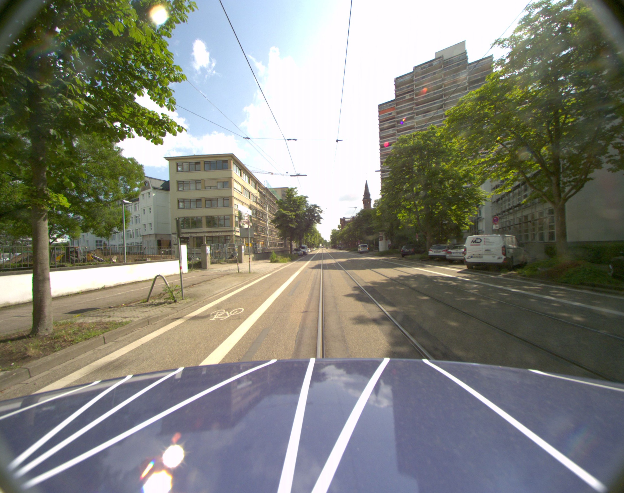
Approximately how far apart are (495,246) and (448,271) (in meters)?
2.63

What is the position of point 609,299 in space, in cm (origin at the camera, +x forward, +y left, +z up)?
(624, -845, -143)

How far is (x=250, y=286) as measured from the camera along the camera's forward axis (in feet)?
33.9

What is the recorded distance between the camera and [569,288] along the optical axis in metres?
7.47

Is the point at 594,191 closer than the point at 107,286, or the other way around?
the point at 107,286

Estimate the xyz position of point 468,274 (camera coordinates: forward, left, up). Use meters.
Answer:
(11.81, -8.34, -1.36)

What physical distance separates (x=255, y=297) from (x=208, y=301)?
1.61 meters

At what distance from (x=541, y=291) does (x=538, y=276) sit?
7.26 feet

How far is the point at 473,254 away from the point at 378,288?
738 cm

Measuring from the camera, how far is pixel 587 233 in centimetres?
1559

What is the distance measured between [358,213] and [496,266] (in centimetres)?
4627

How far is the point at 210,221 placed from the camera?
53.6 meters

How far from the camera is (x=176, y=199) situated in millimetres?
45891

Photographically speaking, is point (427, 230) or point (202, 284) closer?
point (202, 284)

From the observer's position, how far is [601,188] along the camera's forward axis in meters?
15.2

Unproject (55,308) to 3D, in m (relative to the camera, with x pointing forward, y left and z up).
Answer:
(6.72, 7.92, -1.82)

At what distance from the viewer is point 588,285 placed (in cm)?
719

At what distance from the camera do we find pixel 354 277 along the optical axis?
1159 centimetres

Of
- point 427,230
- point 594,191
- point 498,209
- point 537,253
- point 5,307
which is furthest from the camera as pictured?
point 498,209

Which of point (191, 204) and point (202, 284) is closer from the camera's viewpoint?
point (202, 284)

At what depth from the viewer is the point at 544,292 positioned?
7066 millimetres

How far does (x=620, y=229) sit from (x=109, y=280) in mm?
30049

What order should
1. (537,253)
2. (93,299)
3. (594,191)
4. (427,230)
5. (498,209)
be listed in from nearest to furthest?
(93,299) → (594,191) → (537,253) → (427,230) → (498,209)
